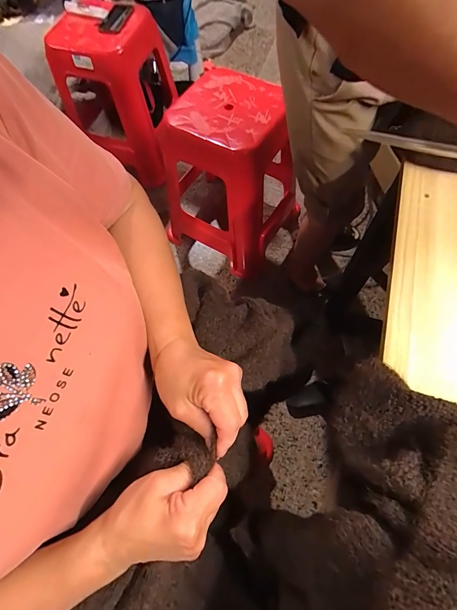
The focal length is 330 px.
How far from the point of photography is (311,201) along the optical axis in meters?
0.75

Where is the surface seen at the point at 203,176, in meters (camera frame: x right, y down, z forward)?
(-0.107, -0.542, 1.385)

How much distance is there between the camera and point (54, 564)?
0.25 m

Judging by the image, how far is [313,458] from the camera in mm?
974

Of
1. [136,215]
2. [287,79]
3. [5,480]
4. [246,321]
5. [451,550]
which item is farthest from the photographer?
[287,79]

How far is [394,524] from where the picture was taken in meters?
0.27

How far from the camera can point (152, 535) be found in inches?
9.50

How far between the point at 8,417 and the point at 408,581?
0.945 feet

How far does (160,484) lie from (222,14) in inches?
84.37

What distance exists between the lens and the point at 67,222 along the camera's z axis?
239mm

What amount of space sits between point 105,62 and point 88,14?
21.7 cm

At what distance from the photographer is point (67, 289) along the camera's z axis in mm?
231

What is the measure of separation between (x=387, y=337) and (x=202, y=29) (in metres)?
2.00

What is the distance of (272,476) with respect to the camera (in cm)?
95.5

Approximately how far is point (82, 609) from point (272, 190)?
138.2 centimetres

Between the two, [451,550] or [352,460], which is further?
[352,460]

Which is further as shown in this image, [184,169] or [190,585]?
[184,169]

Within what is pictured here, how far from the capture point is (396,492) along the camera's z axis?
28.1cm

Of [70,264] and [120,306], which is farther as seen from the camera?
[120,306]

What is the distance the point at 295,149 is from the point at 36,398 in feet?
2.12

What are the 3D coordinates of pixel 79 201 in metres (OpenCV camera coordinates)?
(-0.116, -0.080, 0.255)

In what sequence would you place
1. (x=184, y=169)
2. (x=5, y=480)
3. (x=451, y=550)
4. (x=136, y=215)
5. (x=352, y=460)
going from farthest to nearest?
(x=184, y=169) → (x=136, y=215) → (x=352, y=460) → (x=451, y=550) → (x=5, y=480)

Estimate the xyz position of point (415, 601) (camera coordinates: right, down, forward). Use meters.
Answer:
(0.123, 0.196, 0.216)
